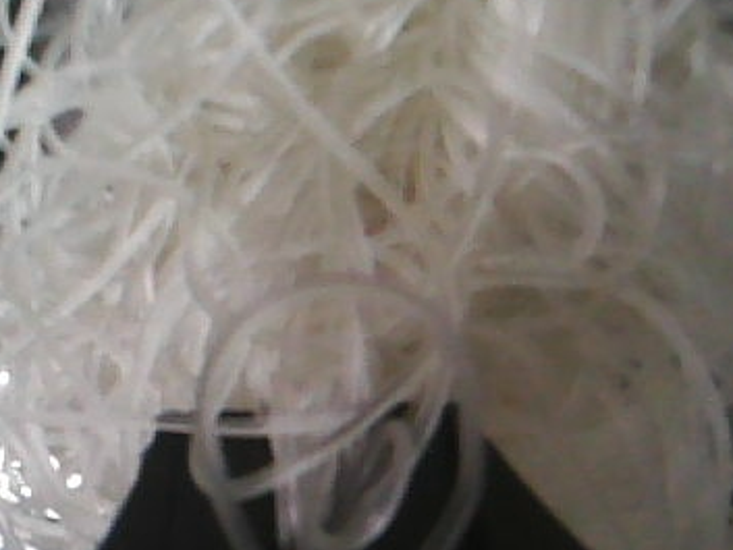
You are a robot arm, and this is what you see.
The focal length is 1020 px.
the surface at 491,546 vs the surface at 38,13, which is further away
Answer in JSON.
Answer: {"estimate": "surface at 38,13"}
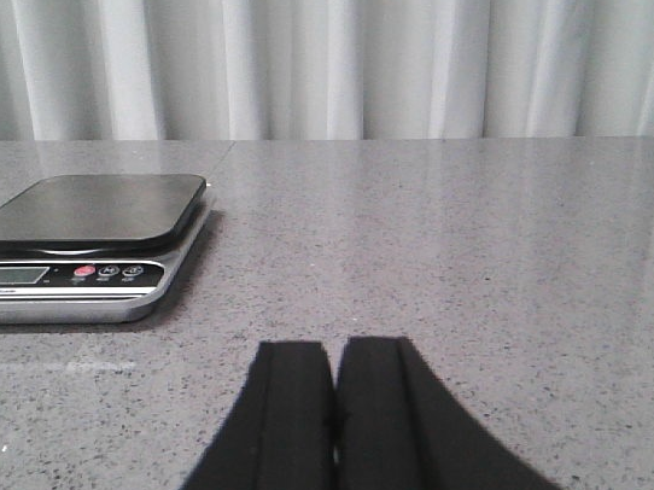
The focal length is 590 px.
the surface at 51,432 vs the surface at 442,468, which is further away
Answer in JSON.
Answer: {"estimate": "surface at 51,432"}
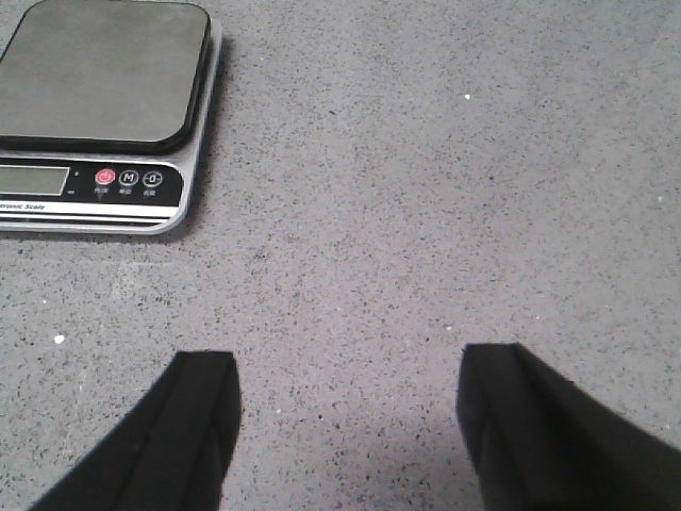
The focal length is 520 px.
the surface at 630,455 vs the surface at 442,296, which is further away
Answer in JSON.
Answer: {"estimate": "surface at 442,296"}
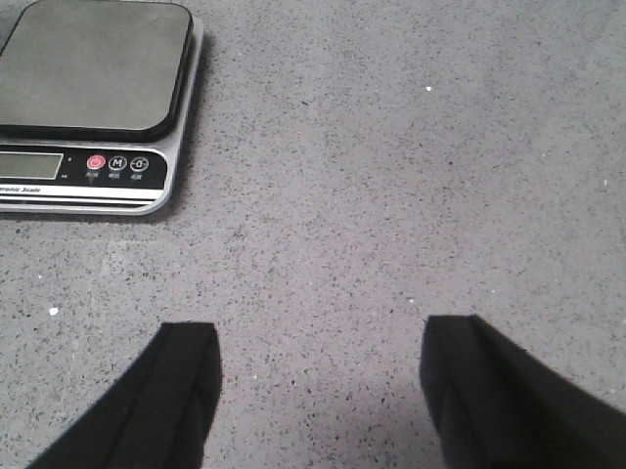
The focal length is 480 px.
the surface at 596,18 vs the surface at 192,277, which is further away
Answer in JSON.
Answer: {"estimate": "surface at 596,18"}
